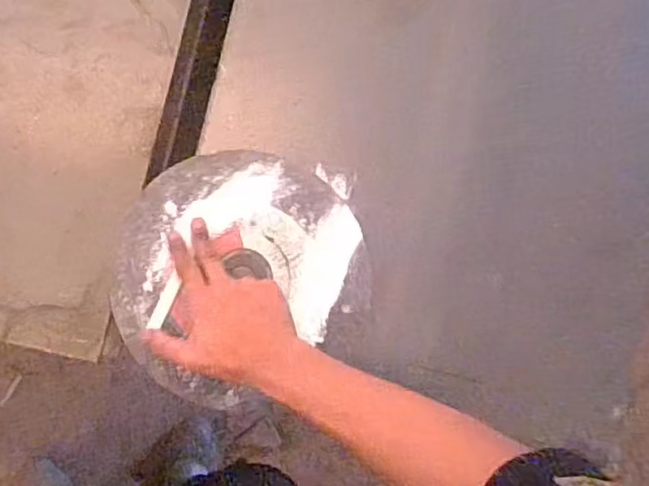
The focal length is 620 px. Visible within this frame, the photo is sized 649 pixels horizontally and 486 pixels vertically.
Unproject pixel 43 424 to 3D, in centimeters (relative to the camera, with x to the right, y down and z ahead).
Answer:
(-26.7, 17.3, 54.9)

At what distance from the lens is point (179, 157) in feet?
2.03

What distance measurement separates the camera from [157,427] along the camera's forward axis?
560mm

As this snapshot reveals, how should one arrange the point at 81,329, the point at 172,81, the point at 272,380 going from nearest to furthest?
the point at 272,380
the point at 81,329
the point at 172,81

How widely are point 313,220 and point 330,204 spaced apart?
0.02 metres

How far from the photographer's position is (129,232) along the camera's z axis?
59.3cm

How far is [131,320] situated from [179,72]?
0.26m

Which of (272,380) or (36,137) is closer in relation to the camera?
(272,380)

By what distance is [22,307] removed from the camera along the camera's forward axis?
56.2cm

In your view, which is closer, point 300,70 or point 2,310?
point 2,310

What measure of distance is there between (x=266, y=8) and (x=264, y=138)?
0.481 feet

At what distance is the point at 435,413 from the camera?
480mm

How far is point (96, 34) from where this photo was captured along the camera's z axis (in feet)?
2.01

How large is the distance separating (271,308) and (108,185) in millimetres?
213

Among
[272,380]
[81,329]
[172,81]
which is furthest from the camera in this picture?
[172,81]

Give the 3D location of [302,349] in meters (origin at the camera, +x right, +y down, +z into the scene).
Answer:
(-0.020, 0.090, 0.523)

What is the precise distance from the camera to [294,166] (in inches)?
25.35

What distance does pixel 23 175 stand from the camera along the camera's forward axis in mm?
581

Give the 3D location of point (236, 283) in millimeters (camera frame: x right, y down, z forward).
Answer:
(-79, 36, 542)

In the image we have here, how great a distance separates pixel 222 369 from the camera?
1.715 ft

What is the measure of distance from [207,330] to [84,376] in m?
0.14

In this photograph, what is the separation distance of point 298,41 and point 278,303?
307mm

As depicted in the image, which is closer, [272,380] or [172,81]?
[272,380]
